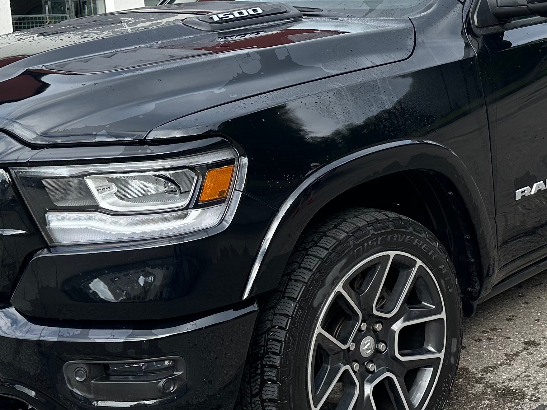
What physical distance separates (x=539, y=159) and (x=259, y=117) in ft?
4.24

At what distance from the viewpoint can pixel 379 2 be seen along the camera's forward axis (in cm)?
307

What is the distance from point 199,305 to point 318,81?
0.71m

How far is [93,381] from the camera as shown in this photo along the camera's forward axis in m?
2.25

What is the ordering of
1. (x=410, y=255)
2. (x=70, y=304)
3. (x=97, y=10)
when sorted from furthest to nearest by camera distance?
(x=97, y=10), (x=410, y=255), (x=70, y=304)

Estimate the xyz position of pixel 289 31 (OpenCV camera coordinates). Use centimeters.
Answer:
(5, -55, 277)

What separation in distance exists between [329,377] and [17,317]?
852 millimetres

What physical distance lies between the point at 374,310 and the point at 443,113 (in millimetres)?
652

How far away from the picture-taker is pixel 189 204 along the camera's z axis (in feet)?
7.30

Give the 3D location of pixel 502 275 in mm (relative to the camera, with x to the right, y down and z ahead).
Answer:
(822, 255, 3141)

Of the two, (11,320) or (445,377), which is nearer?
(11,320)

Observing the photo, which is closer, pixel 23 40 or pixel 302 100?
pixel 302 100

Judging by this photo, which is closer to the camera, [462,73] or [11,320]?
[11,320]

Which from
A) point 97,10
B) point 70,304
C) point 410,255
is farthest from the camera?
point 97,10

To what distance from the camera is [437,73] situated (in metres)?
2.75

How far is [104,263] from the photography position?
7.18 ft

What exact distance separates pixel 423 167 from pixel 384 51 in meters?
0.37

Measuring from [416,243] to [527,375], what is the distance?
3.18 ft

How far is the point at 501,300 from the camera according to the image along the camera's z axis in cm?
409

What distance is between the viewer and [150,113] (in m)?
2.23

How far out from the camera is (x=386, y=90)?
2610mm

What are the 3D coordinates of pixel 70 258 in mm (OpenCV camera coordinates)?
(-481, 125, 2200)

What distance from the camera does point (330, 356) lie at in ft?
8.37
